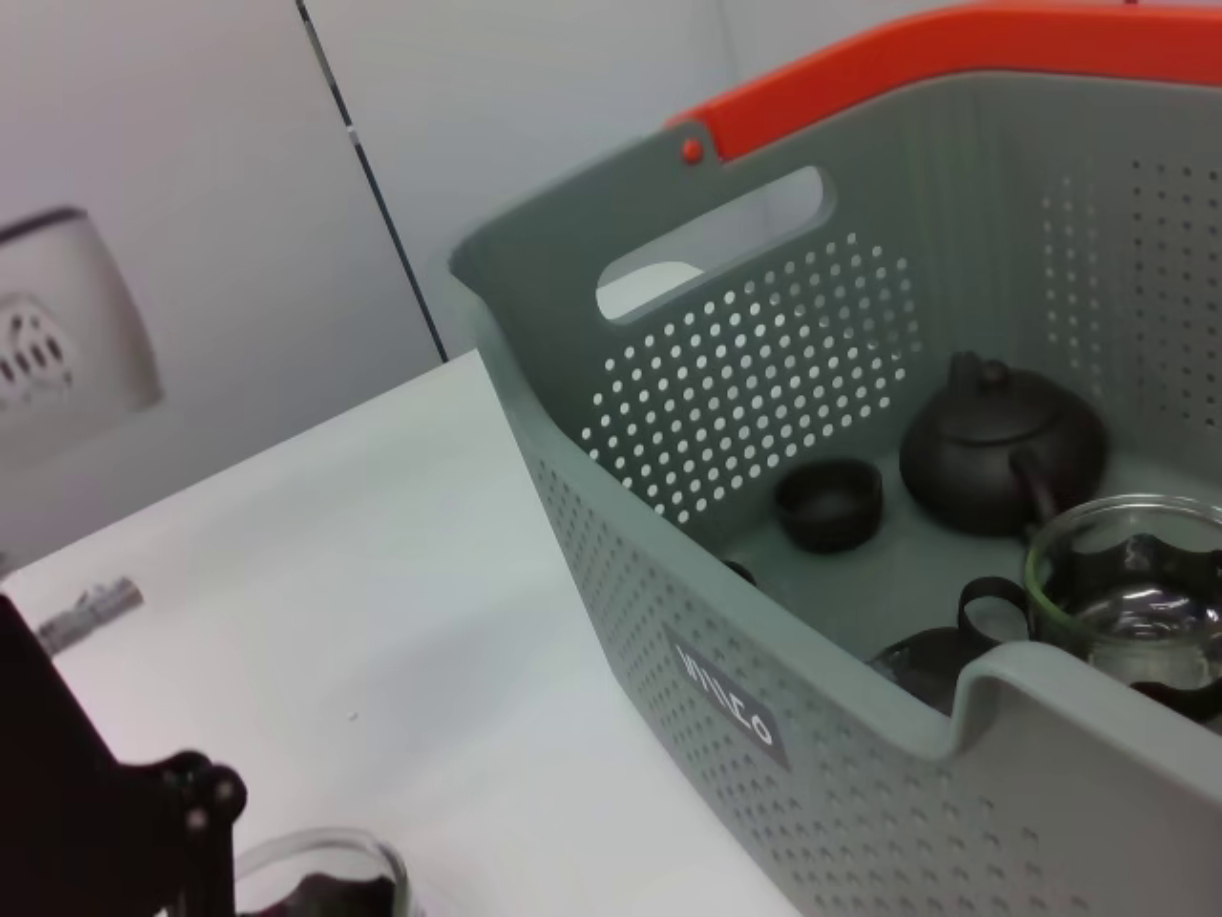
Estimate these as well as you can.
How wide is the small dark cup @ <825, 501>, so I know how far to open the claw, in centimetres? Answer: 4.6 cm
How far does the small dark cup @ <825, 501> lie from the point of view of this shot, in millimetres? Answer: 509 mm
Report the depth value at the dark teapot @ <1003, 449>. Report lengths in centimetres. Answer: 46.6 cm
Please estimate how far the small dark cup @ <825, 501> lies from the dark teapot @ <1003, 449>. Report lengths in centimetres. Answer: 8.0 cm
